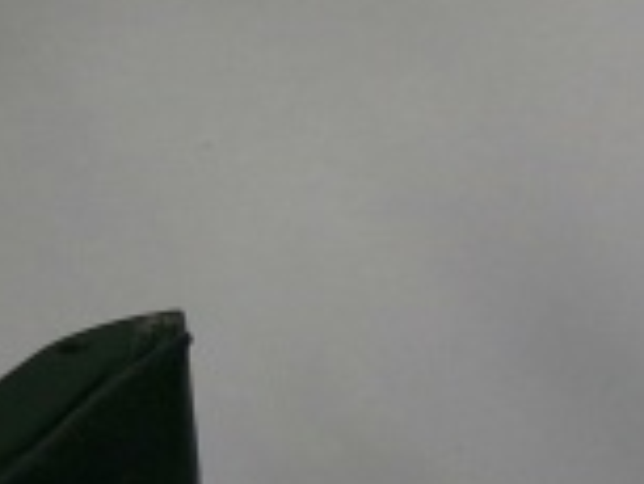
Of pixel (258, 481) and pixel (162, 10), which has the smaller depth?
pixel (258, 481)
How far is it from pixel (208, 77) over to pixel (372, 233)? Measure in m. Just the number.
0.067
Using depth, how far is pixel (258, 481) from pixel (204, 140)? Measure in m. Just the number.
0.087
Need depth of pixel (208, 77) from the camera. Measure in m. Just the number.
0.228
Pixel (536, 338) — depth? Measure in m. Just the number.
0.159
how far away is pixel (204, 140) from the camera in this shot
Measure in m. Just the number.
0.213
